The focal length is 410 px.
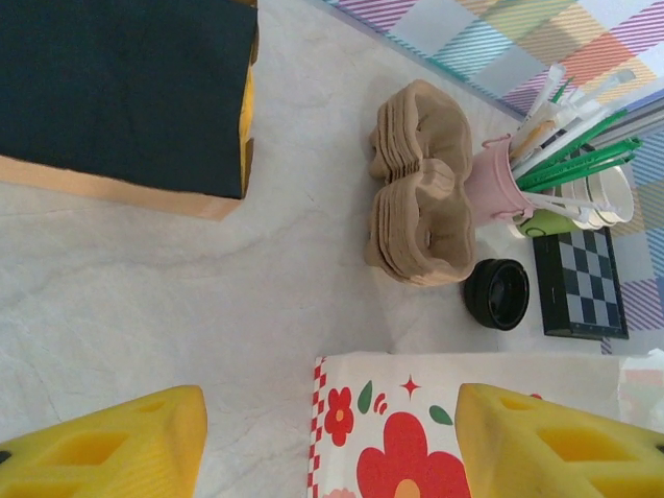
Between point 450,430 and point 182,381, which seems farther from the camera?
point 182,381

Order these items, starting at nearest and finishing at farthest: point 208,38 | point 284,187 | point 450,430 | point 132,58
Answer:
point 450,430 → point 132,58 → point 208,38 → point 284,187

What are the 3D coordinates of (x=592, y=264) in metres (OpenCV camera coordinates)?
(0.427, 0.026, 0.670)

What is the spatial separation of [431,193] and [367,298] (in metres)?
0.13

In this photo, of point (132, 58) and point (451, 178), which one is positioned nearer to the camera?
point (132, 58)

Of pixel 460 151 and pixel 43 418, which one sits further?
pixel 460 151

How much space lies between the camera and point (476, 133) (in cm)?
64.3

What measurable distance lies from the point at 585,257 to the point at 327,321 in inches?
19.23

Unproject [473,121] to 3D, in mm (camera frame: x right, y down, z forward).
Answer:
(223, -200, 644)

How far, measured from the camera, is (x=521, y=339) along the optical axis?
584 millimetres

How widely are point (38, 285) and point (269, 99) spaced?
10.82 inches

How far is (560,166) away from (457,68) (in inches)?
10.49

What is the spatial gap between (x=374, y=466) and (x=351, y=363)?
0.08 metres

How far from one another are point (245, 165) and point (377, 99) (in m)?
0.26

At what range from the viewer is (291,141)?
0.43 meters

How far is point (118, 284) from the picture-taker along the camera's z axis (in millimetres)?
310

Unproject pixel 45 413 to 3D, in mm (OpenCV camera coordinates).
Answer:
(-192, 110, 268)

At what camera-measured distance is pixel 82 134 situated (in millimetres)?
278

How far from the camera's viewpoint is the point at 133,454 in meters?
0.06

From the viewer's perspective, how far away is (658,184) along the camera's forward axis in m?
0.74

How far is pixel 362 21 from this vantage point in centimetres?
56.8

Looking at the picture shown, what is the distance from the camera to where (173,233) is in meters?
0.34

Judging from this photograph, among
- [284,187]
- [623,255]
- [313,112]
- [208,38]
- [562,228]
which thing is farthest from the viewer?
[623,255]
